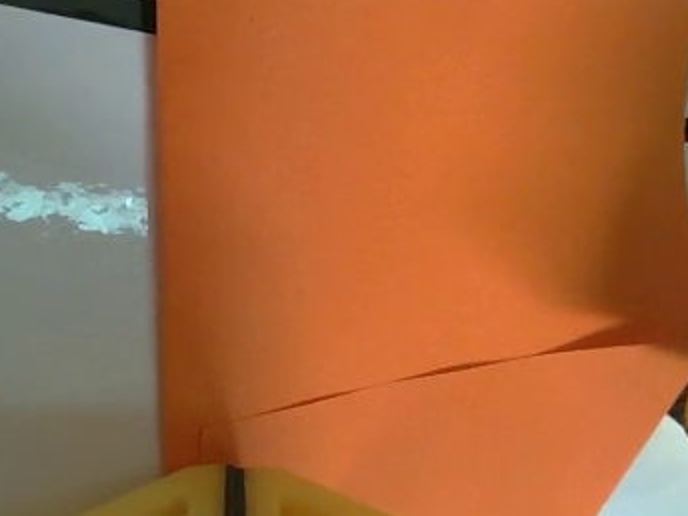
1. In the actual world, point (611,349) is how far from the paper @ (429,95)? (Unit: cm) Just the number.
5.6
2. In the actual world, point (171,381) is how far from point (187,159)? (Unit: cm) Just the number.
2.5
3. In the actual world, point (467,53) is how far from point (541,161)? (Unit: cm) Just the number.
2.1
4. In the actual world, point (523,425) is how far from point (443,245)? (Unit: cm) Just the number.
3.3
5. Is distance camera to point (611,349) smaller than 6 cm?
no
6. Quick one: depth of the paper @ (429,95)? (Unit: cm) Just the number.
10.6
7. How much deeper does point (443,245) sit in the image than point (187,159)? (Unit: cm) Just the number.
2.5
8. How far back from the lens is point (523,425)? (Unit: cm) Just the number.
12.6
